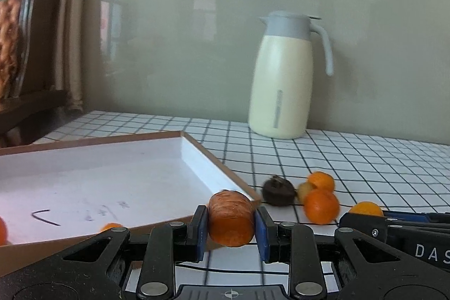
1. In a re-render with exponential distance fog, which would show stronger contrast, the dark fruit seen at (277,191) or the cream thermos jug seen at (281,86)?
The dark fruit.
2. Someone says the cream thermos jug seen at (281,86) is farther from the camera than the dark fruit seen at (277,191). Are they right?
Yes.
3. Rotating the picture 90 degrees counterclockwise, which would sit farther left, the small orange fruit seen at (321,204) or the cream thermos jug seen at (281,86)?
The cream thermos jug.
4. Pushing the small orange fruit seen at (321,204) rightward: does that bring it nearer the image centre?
No.
